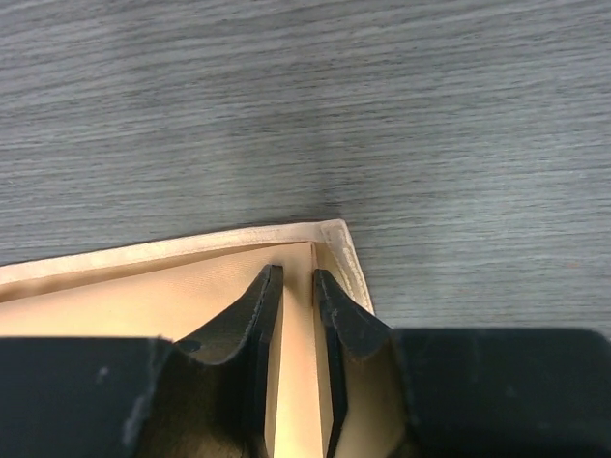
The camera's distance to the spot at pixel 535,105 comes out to 12.0 cm.
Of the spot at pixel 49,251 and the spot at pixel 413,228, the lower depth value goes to the spot at pixel 413,228.
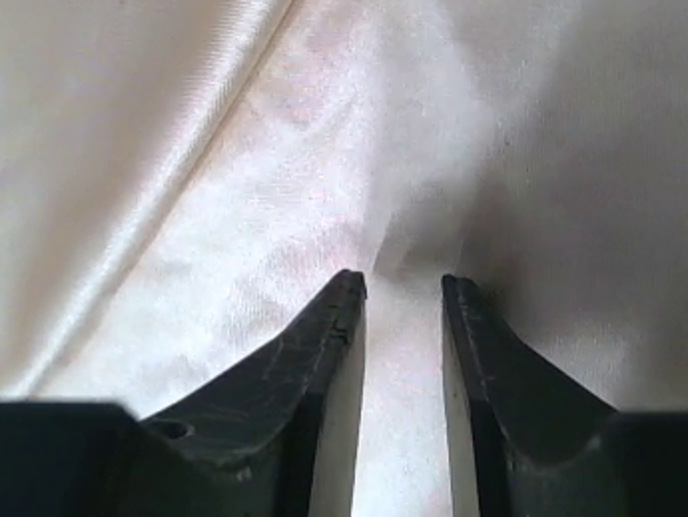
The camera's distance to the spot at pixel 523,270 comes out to 14.3 cm.
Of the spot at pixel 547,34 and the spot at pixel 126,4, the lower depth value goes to the spot at pixel 547,34.
